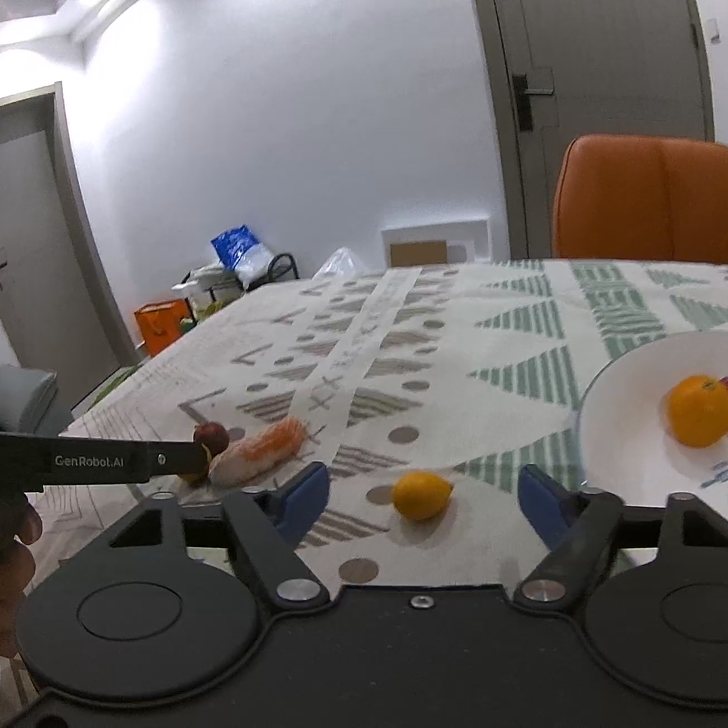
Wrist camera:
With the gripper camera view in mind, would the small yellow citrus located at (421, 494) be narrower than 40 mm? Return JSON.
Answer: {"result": true}
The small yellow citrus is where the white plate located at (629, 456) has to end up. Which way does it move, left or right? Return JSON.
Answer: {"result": "left"}
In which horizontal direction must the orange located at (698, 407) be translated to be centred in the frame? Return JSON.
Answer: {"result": "left"}
